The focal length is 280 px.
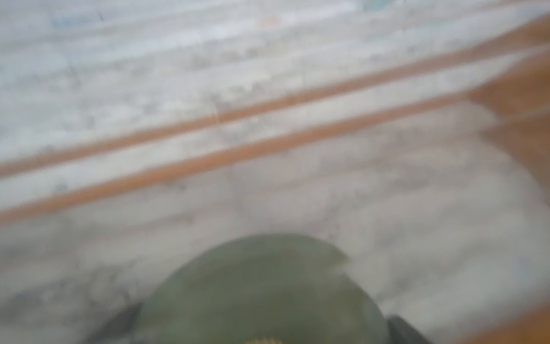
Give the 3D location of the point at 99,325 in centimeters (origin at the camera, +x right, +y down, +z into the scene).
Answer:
(-10.0, 8.1, 15.3)

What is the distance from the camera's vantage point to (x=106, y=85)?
0.705 feet

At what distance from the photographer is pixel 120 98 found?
0.685 feet

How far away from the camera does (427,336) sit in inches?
6.50

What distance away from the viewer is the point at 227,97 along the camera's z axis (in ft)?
0.686

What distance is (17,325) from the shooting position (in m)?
0.149

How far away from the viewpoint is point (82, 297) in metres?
0.158

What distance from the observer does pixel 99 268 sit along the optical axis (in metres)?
0.164

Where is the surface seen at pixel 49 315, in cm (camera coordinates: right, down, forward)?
(-12.9, 7.7, 15.2)

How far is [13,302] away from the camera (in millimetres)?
153

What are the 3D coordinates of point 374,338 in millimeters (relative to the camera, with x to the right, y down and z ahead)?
(25, 40, 73)

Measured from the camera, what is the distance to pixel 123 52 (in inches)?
9.10
